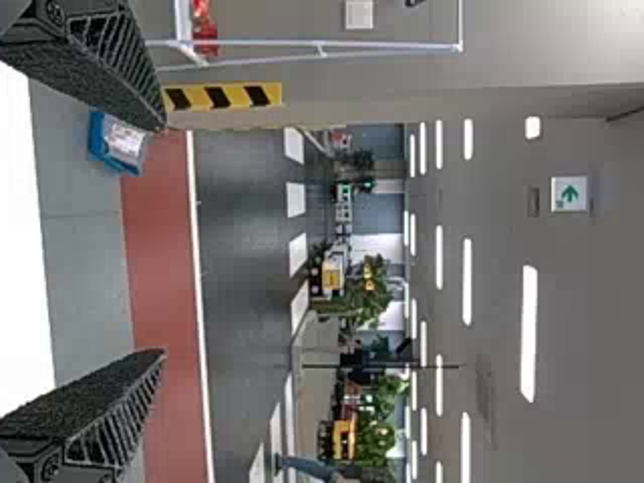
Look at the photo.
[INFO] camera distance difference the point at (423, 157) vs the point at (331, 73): 27.5 feet
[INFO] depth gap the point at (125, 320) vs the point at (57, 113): 1.5 feet
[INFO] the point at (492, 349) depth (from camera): 17.1 feet
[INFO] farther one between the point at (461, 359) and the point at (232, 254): the point at (461, 359)
